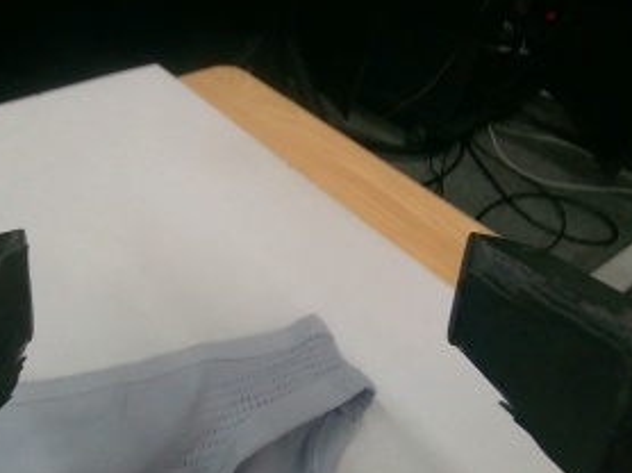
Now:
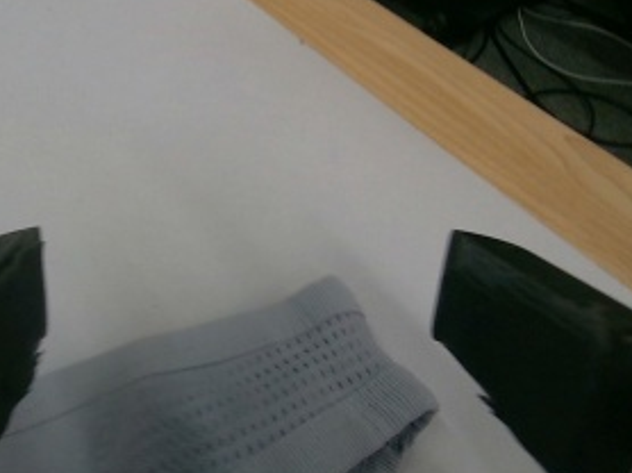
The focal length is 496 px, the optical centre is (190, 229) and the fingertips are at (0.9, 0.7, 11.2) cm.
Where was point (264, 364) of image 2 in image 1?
[273, 361]
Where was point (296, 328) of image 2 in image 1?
[293, 342]
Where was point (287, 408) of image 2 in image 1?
[284, 383]
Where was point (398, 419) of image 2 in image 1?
[349, 392]
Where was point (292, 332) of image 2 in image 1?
[290, 345]
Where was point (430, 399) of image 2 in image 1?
[368, 383]
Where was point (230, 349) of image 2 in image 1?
[253, 352]
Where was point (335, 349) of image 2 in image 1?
[315, 354]
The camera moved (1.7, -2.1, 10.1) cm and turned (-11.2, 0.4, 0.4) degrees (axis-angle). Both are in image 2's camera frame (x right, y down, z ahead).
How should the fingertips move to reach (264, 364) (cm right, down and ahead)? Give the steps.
Same point in image 1: (273, 361)
Lens distortion: small
Without the rotation = (273, 361) rotated by (11.2, -0.4, -0.4) degrees = (267, 260)
Parallax in y = 260 − 364 = -104 px
Pixels from centre = 260 − 229 = 31 px
Depth = (focal length × move down − pixels from centre × move ahead) / parallax = (496 × (-2.1) − 31 × 10.1) / (-104) = (-1041.6 − 313.1) / (-104) = -1354.7 / (-104) = 13.0 cm
Right of the camera = (x − centre x) × depth / focal length = (264 − 190) × 13.0 / 496 = 1.9 cm
Down from the camera = (y − centre y) × depth / focal length = (364 − 229) × 13.0 / 496 = 3.5 cm
Offset = (right, down, depth) − fingertips = (1.9, 3.5, 13.0) − (0.9, 0.7, 11.2) = (1.0, 2.8, 1.8) cm
Between the fingers? no
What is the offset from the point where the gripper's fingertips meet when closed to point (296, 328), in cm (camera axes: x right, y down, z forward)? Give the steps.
Same point in image 1: (293, 342)
Lens distortion: small
Without the rotation = (293, 342) rotated by (11.2, -0.4, -0.4) degrees = (287, 242)
Parallax in y = 242 − 328 = -86 px
Pixels from centre = 242 − 229 = 13 px
Depth = (focal length × move down − pixels from centre × move ahead) / parallax = (496 × (-2.1) − 13 × 10.1) / (-86) = (-1041.6 − 131.3) / (-86) = -1172.9 / (-86) = 13.6 cm
Right of the camera = (x − centre x) × depth / focal length = (296 − 190) × 13.6 / 496 = 2.9 cm
Down from the camera = (y − centre y) × depth / focal length = (328 − 229) × 13.6 / 496 = 2.7 cm
Offset = (right, down, depth) − fingertips = (2.9, 2.7, 13.6) − (0.9, 0.7, 11.2) = (2.0, 2.0, 2.4) cm
Between the fingers? no
